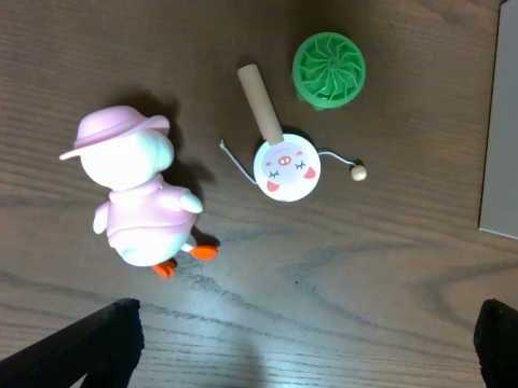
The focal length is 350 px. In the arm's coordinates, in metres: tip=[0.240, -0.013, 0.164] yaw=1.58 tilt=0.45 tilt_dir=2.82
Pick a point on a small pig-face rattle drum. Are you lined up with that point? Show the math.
Small pig-face rattle drum: at (288, 167)
Where the gripper would land: (266, 230)
Gap right in the picture ≈ 0.014 m
Gap up in the picture ≈ 0.048 m
Picture right, in the arm's axes = (cos(yaw), sin(yaw)) = (cos(1.58), sin(1.58)) = (-0.009, 1.000)
Picture up, in the arm's axes = (-sin(yaw), cos(yaw)) = (-1.000, -0.009)
Move = gap right × picture right + gap up × picture up = 0.014 × (-0.009, 1.000) + 0.048 × (-1.000, -0.009) = (-0.048, 0.014) m
Target = tip + move = (0.240, -0.013) + (-0.048, 0.014) = (0.192, 0.001) m
Length of the move = √((-0.048)² + 0.014²) = 0.050 m
Lined up (within 0.02 m)? 0.050 ≥ 0.02, so no
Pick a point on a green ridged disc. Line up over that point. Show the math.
Green ridged disc: at (329, 69)
Where the gripper would land: (266, 230)
Gap right in the picture ≈ 0.040 m
Gap up in the picture ≈ 0.115 m
Picture right, in the arm's axes = (cos(yaw), sin(yaw)) = (cos(1.58), sin(1.58)) = (-0.009, 1.000)
Picture up, in the arm's axes = (-sin(yaw), cos(yaw)) = (-1.000, -0.009)
Move = gap right × picture right + gap up × picture up = 0.040 × (-0.009, 1.000) + 0.115 × (-1.000, -0.009) = (-0.115, 0.039) m
Target = tip + move = (0.240, -0.013) + (-0.115, 0.039) = (0.125, 0.026) m
Length of the move = √((-0.115)² + 0.039²) = 0.121 m
Already lined up (within 0.02 m)? 0.121 ≥ 0.02, so no
